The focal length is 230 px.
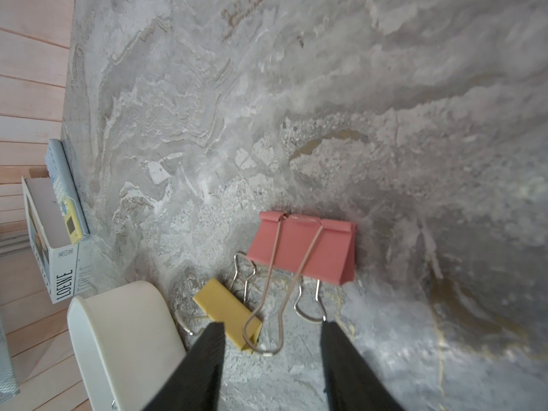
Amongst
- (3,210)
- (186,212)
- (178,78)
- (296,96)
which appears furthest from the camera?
(3,210)

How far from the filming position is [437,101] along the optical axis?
79mm

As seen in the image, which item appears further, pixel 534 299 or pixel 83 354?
pixel 83 354

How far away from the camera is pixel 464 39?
72 millimetres

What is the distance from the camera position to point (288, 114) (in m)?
0.116

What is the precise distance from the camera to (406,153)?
8.8cm

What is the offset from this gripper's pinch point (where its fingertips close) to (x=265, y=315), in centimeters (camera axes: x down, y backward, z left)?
(2.0, -6.0, 0.6)

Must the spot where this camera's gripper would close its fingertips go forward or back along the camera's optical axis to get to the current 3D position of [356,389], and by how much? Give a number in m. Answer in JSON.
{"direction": "back", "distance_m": 0.035}

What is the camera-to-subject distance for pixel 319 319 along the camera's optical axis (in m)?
0.129

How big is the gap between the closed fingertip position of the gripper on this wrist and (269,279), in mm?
47

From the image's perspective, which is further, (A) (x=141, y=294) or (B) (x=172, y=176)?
(A) (x=141, y=294)

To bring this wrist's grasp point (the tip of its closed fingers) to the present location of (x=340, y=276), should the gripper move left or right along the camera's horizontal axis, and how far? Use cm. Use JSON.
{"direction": "right", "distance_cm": 2.7}

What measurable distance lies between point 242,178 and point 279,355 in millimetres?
112

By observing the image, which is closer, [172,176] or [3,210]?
[172,176]

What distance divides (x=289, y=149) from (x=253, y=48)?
0.054m

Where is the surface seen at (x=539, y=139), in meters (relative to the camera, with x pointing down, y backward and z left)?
(-0.018, -0.067, -0.078)

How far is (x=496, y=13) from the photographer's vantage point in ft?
0.220

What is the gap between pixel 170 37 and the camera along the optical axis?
6.32 inches

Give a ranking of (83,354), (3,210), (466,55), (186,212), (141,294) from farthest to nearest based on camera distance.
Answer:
(3,210) > (83,354) > (141,294) > (186,212) > (466,55)

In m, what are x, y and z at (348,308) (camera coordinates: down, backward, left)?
(0.048, -0.117, -0.038)

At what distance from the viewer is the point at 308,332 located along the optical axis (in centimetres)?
13.6

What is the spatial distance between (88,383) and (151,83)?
33.5 cm

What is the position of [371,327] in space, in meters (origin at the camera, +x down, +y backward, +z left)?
(0.055, -0.111, -0.047)

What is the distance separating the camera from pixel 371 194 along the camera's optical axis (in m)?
0.099

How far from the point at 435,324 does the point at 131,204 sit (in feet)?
0.925

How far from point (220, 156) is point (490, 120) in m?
0.132

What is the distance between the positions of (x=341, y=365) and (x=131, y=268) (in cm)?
30.6
